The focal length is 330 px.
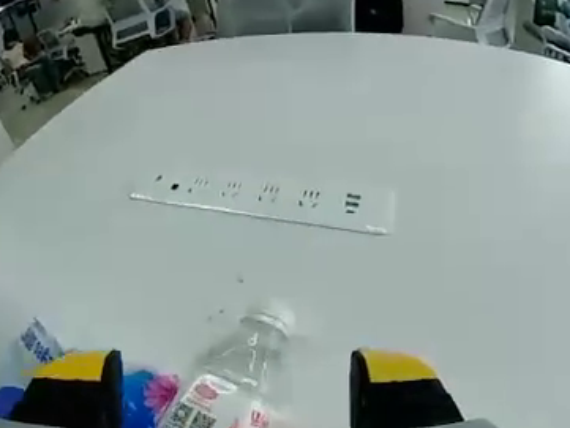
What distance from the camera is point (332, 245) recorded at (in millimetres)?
291

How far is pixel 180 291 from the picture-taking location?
273mm

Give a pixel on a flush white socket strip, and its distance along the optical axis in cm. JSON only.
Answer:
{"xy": [264, 199], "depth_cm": 34.2}

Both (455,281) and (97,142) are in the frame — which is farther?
(97,142)

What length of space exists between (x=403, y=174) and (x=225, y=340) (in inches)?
9.60

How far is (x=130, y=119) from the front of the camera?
54.2cm

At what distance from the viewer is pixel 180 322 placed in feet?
0.821

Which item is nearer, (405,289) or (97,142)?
(405,289)

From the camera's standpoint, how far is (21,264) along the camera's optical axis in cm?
31.1

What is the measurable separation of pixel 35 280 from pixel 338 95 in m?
0.486

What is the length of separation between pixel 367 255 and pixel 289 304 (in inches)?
3.08

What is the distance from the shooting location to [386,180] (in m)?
0.340

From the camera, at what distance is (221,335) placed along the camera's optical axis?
0.788 ft

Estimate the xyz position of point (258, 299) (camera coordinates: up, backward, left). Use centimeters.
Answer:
(-6.8, -26.1, 2.0)

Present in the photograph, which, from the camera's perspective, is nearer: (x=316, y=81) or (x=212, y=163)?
(x=212, y=163)

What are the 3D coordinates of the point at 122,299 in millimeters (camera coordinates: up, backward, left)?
(-79, -271, 145)

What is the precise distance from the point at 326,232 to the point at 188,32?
11.427ft

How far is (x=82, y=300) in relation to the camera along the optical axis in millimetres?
271
